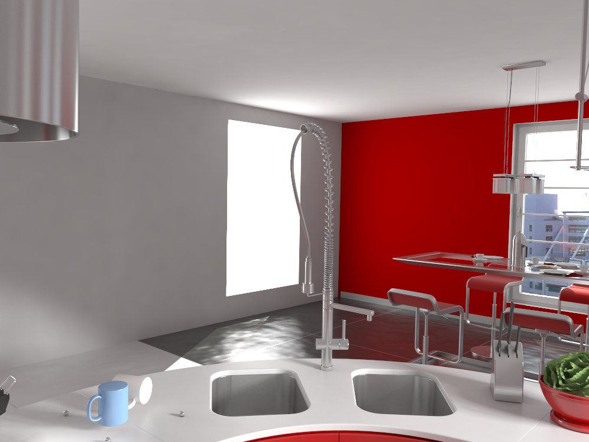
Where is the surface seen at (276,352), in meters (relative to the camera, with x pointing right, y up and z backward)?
(-0.18, -1.28, -5.10)

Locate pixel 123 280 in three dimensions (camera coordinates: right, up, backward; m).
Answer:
(-1.72, -0.59, -5.26)

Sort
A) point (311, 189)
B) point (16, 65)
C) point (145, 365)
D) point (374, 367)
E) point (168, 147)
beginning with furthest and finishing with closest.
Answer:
point (311, 189) → point (168, 147) → point (145, 365) → point (374, 367) → point (16, 65)

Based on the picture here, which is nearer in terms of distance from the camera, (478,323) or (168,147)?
(168,147)

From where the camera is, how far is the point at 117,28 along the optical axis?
3.43 m

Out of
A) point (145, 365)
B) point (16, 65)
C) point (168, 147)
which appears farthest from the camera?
point (168, 147)

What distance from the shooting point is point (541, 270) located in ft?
12.7

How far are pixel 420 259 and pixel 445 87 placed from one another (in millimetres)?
1789

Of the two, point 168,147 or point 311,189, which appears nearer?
point 168,147

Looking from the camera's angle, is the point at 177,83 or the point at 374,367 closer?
the point at 374,367

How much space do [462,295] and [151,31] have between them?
4.89 metres

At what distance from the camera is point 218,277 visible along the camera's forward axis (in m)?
6.17

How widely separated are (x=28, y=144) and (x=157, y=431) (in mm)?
3830

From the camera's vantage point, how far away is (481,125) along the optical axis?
6.38 metres

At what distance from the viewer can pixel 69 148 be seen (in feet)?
15.7

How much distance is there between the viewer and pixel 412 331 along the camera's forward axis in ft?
19.6

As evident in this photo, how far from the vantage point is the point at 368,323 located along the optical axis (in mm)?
6285

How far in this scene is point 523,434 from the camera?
1.48m

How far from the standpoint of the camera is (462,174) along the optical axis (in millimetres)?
6556

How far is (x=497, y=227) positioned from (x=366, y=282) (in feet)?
6.72

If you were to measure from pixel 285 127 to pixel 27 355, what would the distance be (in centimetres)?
400

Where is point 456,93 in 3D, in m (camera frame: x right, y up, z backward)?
(1.66, 1.31, -5.38)

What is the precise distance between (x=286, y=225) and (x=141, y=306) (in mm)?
2565
